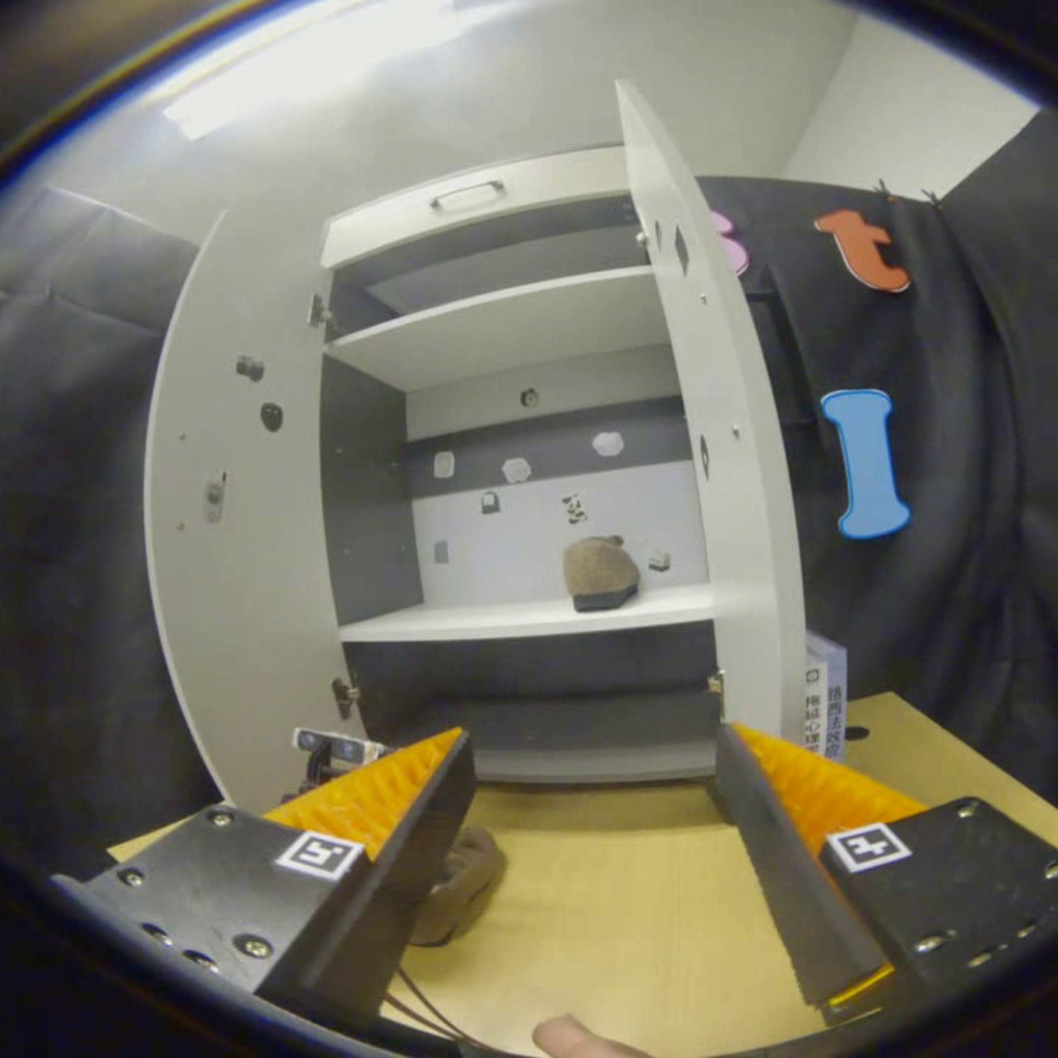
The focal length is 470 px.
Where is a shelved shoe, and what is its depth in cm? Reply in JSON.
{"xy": [601, 573], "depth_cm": 53.8}
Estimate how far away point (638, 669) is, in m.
0.745
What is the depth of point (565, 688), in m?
0.754
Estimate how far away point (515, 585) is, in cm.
78.6
